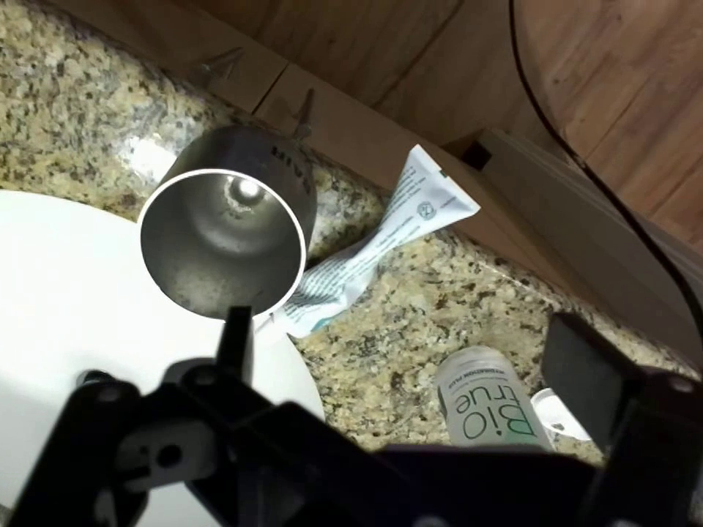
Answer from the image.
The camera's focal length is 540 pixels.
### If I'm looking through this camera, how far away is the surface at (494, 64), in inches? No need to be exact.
45 in.

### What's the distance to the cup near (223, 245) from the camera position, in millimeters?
346 mm.

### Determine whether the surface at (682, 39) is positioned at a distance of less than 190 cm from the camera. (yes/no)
Yes.

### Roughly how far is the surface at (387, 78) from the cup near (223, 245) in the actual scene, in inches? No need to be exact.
36 in.

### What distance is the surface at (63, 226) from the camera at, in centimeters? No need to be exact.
36 cm.

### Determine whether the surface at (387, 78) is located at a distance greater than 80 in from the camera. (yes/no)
No.

